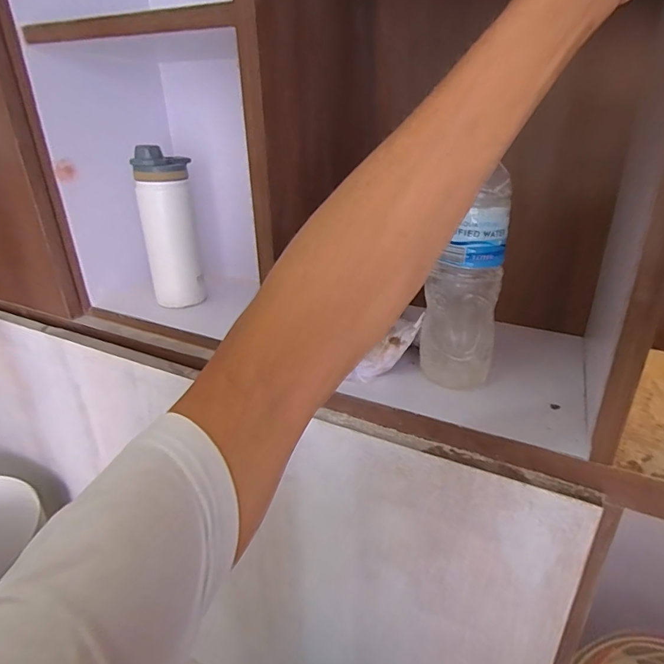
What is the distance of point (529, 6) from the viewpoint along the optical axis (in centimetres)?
18.7

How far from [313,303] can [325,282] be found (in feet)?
0.04

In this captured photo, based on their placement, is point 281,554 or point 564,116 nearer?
point 564,116

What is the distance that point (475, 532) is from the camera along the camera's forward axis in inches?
16.59

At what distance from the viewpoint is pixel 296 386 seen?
0.22m

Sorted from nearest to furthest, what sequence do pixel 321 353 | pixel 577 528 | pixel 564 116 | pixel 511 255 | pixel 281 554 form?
1. pixel 321 353
2. pixel 577 528
3. pixel 564 116
4. pixel 511 255
5. pixel 281 554

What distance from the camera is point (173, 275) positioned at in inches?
26.43

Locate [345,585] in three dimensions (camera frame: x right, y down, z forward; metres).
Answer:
(0.020, 0.319, 0.565)

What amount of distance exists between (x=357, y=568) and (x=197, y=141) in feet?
2.31

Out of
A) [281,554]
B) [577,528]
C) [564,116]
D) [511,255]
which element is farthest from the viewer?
[281,554]

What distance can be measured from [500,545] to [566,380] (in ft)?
0.59

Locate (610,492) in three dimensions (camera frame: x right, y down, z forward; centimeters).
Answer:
(23.9, 13.7, 35.8)

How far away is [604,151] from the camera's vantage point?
46.4cm

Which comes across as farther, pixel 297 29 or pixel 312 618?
pixel 312 618

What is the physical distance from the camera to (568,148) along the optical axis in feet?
1.58

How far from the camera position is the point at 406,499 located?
0.45m

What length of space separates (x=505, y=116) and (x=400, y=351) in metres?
0.29

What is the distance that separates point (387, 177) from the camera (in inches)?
8.20

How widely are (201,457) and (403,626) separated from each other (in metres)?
0.47

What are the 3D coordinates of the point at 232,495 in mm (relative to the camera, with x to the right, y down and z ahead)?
(-45, 74, 206)

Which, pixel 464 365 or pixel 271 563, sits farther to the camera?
pixel 271 563

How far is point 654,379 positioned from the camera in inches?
17.75

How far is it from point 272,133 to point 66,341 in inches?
18.37
